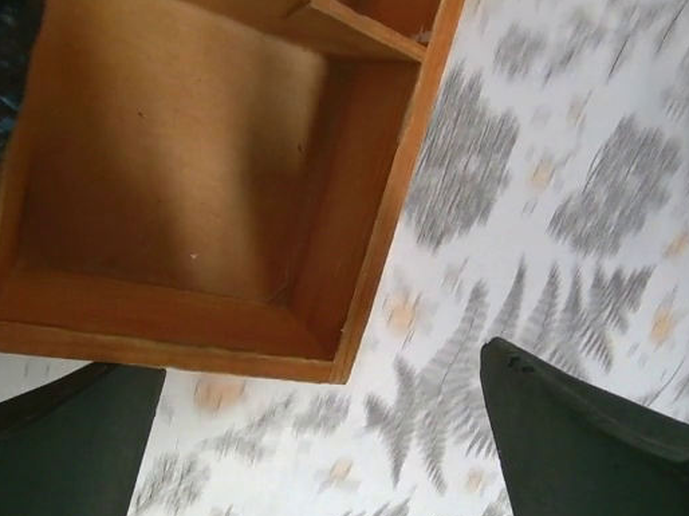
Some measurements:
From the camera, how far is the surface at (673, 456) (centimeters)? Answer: Roughly 7 cm.
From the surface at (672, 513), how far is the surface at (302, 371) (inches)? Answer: Roughly 3 in.
